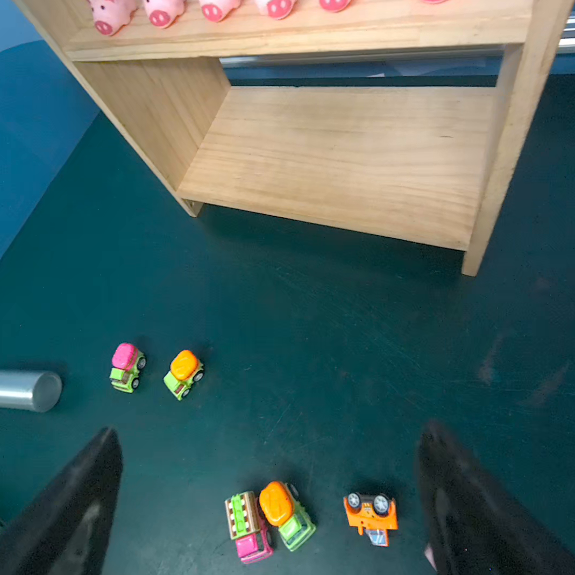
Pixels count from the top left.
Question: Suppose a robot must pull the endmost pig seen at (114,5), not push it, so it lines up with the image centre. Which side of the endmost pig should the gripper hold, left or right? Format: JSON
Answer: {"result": "right"}

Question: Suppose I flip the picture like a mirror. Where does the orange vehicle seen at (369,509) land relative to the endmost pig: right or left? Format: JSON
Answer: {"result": "left"}

